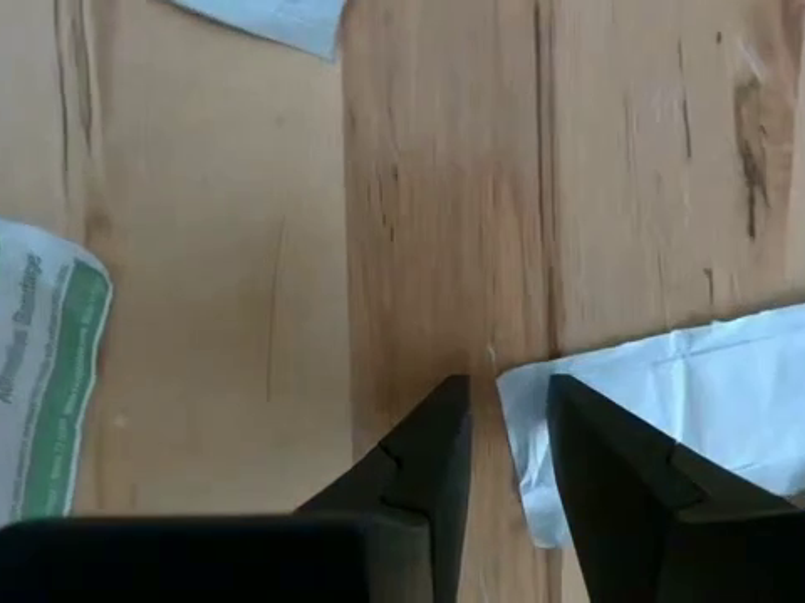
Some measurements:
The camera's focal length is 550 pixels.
Trimming the picture from its right side, which would disappear sooner: the green-printed packet at (2,377) or the white packet at (742,394)?
The white packet
Measuring sideways from the green-printed packet at (2,377), which edge of the frame, left or right, could a ruler reach only in the longest distance?
Right
If the picture stays fixed, which way must the frame move to put the white packet at (742,394) in the centre, left or right?
Right
